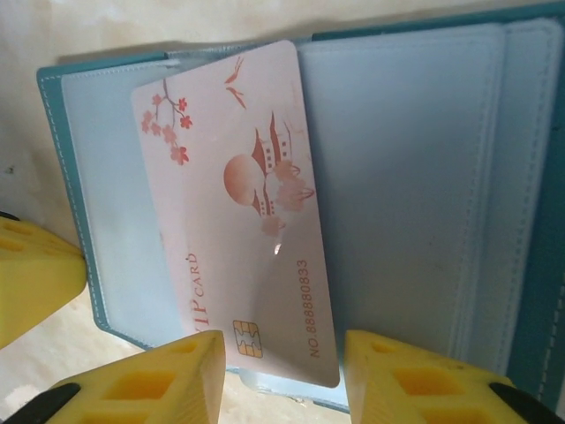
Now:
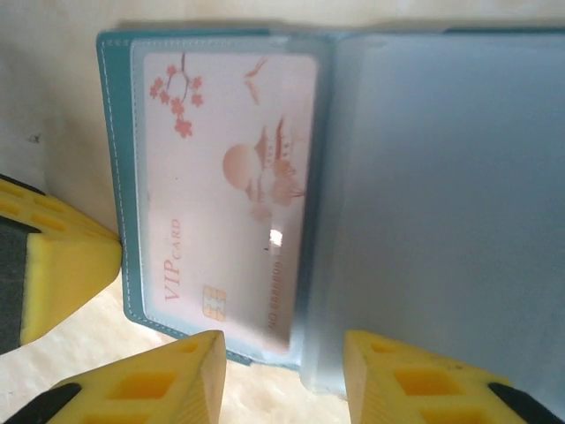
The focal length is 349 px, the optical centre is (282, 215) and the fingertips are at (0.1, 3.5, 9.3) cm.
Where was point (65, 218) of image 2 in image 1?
[30, 240]
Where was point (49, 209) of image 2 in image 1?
[17, 233]
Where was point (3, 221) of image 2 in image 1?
out of view
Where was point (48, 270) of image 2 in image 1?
[3, 285]
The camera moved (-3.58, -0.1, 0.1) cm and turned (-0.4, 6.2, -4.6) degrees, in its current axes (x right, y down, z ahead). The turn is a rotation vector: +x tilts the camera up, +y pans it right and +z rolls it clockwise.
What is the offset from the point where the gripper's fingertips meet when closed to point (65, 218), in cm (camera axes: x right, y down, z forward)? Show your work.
Same point in image 1: (30, 240)
Lens distortion: small
Corrected for the turn = (30, 240) rotated by (0.4, -6.2, 4.6) degrees = (-34, 216)
Parallax in x = -34 - 65 = -99 px
Pixels from centre = -34 - 282 = -316 px
Depth = (focal length × move right - pixels from centre × move ahead) / parallax = (349 × (-3.58) - (-316) × 0.1) / (-99) = (-1249.42 - (-31.6)) / (-99) = -1217.82 / (-99) = 12.3 cm
Right of the camera = (x - centre x) × depth / focal length = (65 - 282) × 12.3 / 349 = -7.6 cm
Down from the camera = (y - centre y) × depth / focal length = (218 - 215) × 12.3 / 349 = 0.1 cm
From the fingertips = (right, down, depth) - fingertips = (-7.6, 0.1, 12.3) - (0.1, 3.5, 9.3) = (-7.7, -3.4, 3.0) cm
Between the fingers? no
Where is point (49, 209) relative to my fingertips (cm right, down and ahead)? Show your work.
Same point in image 1: (17, 233)
Lens distortion: small
Corrected for the turn = (17, 233) rotated by (0.4, -6.2, 4.6) degrees = (-49, 207)
Parallax in x = -49 - 49 = -98 px
Pixels from centre = -49 - 282 = -331 px
Depth = (focal length × move right - pixels from centre × move ahead) / parallax = (349 × (-3.58) - (-331) × 0.1) / (-98) = (-1249.42 - (-33.1)) / (-98) = -1216.32 / (-98) = 12.4 cm
Right of the camera = (x - centre x) × depth / focal length = (49 - 282) × 12.4 / 349 = -8.3 cm
Down from the camera = (y - centre y) × depth / focal length = (209 - 215) × 12.4 / 349 = -0.2 cm
From the fingertips = (right, down, depth) - fingertips = (-8.3, -0.2, 12.4) - (0.1, 3.5, 9.3) = (-8.4, -3.7, 3.1) cm
Between the fingers? no
